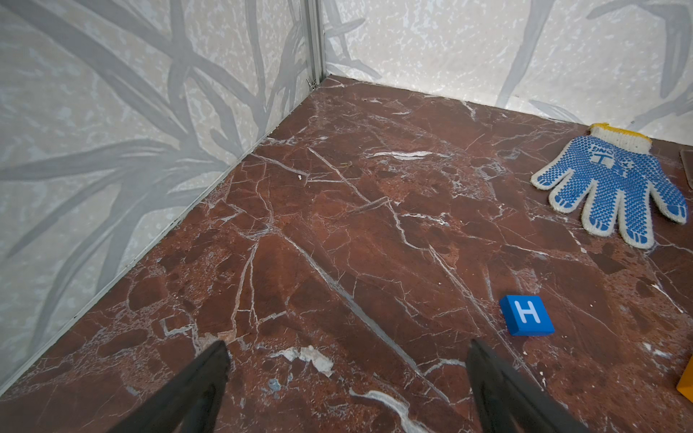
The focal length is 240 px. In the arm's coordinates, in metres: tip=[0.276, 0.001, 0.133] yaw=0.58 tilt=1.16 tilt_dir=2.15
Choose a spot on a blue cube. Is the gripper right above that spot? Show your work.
Blue cube: at (528, 320)
Where the gripper would land: (342, 395)
Offset right in the image: about 0.160 m
Offset up in the image: about 0.045 m
Image right, in the arm's axes = (cos(yaw), sin(yaw)) = (cos(0.58), sin(0.58)) = (0.836, 0.548)
Image up, in the arm's axes = (-sin(yaw), cos(yaw)) = (-0.548, 0.836)
Move = offset right * image right + offset up * image up = 0.160 * (0.836, 0.548) + 0.045 * (-0.548, 0.836) = (0.109, 0.125) m
Target = tip + move = (0.276, 0.001) + (0.109, 0.125) = (0.385, 0.126) m
Length of the move = sqrt(0.109^2 + 0.125^2) = 0.166 m
Lined up (within 0.02 m)? 0.166 >= 0.02, so no
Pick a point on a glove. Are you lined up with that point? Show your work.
Glove: at (605, 167)
Where the gripper would land: (342, 395)
Offset right in the image: about 0.359 m
Offset up in the image: about 0.232 m
Image right, in the arm's axes = (cos(yaw), sin(yaw)) = (cos(0.58), sin(0.58)) = (0.836, 0.548)
Image up, in the arm's axes = (-sin(yaw), cos(yaw)) = (-0.548, 0.836)
Move = offset right * image right + offset up * image up = 0.359 * (0.836, 0.548) + 0.232 * (-0.548, 0.836) = (0.173, 0.391) m
Target = tip + move = (0.276, 0.001) + (0.173, 0.391) = (0.449, 0.392) m
Length of the move = sqrt(0.173^2 + 0.391^2) = 0.428 m
Lined up (within 0.02 m)? 0.428 >= 0.02, so no
